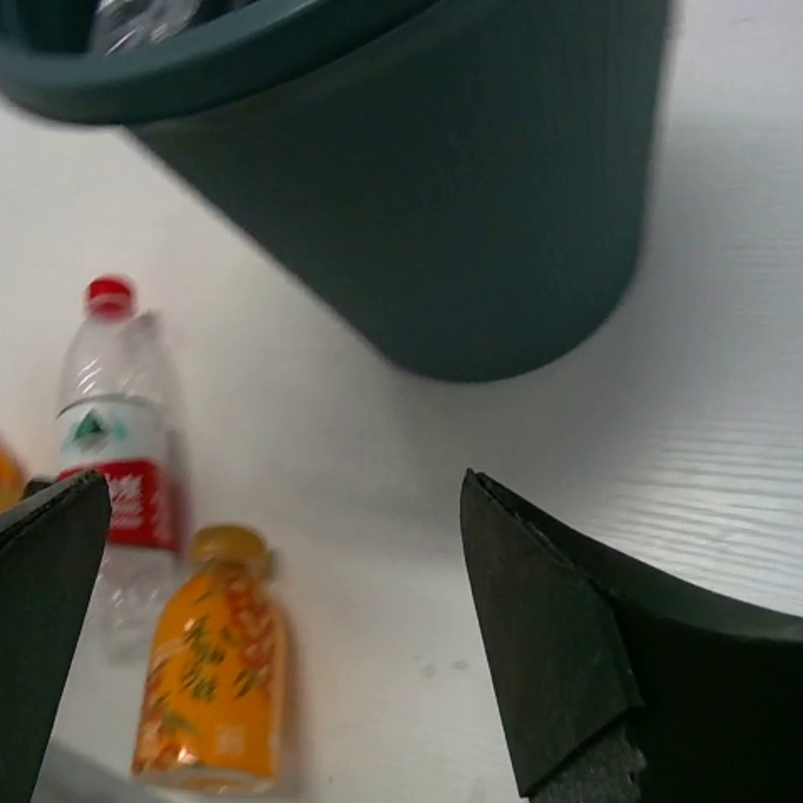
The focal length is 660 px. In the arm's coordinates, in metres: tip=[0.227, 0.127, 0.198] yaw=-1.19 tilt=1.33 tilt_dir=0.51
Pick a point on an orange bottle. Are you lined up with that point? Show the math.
Orange bottle: pixel (208, 736)
Where the gripper would land, going straight down: (476, 594)
Error right in the image: about -0.101 m
Error up in the image: about -0.060 m
Image right, in the arm's axes = (cos(yaw), sin(yaw)) = (cos(-1.19), sin(-1.19)) = (0.372, -0.928)
Image up, in the arm's axes = (-sin(yaw), cos(yaw)) = (0.928, 0.372)
Move = error right * image right + error up * image up = -0.101 * (0.372, -0.928) + (-0.060) * (0.928, 0.372) = (-0.093, 0.071) m
Target = tip + move = (0.227, 0.127) + (-0.093, 0.071) = (0.134, 0.198) m
Length of the move = sqrt((-0.093)^2 + 0.071^2) = 0.117 m
Lined up (within 0.02 m)? 0.117 >= 0.02, so no
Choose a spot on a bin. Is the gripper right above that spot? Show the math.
Bin: pixel (435, 158)
Where the gripper would land, going straight down: (476, 594)
Error right in the image: about 0.040 m, after correcting for the viewing angle (in raw pixels, the point is left of the landing spot)
Error up in the image: about 0.087 m
Image right, in the arm's axes = (cos(yaw), sin(yaw)) = (cos(-1.19), sin(-1.19)) = (0.372, -0.928)
Image up, in the arm's axes = (-sin(yaw), cos(yaw)) = (0.928, 0.372)
Move = error right * image right + error up * image up = 0.040 * (0.372, -0.928) + 0.087 * (0.928, 0.372) = (0.096, -0.005) m
Target = tip + move = (0.227, 0.127) + (0.096, -0.005) = (0.323, 0.122) m
Length of the move = sqrt(0.096^2 + (-0.005)^2) = 0.096 m
Lined up (within 0.02 m)? 0.096 >= 0.02, so no
